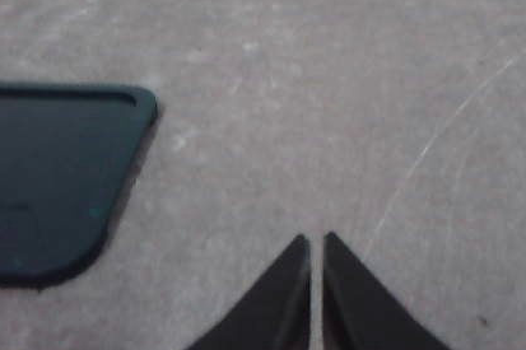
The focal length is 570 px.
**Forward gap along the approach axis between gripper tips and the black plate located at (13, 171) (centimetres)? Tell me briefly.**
Around 17.7 cm forward.

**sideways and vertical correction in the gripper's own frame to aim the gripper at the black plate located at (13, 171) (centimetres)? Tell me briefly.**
You'd move 16.3 cm left and 6.9 cm down.

